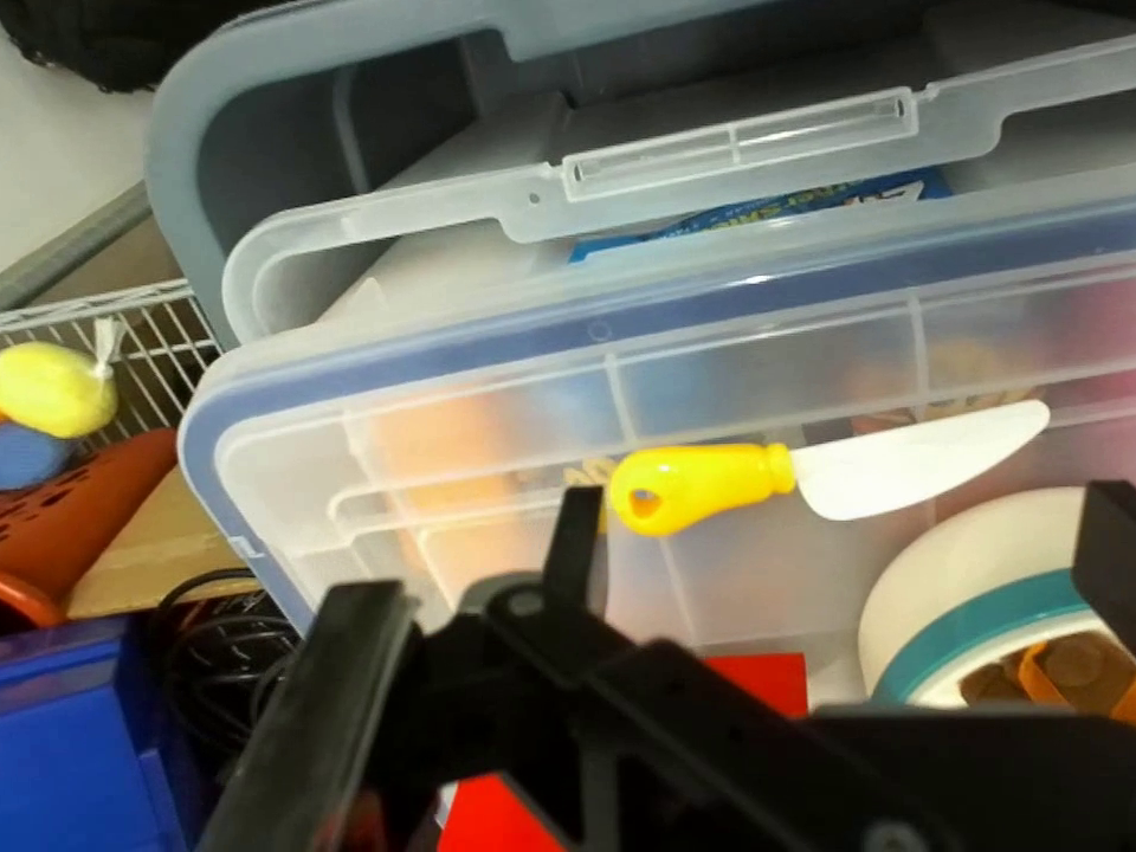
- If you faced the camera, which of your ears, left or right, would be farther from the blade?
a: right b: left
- a
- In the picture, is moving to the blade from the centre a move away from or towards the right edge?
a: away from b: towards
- b
